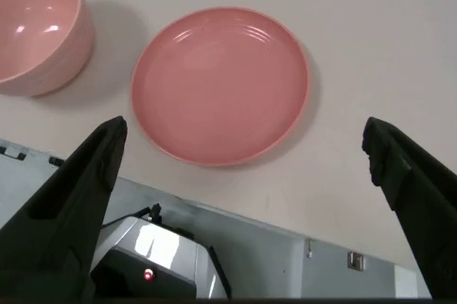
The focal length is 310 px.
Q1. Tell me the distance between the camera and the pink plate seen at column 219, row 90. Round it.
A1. 0.31m

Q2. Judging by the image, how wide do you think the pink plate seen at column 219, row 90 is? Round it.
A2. 0.17m

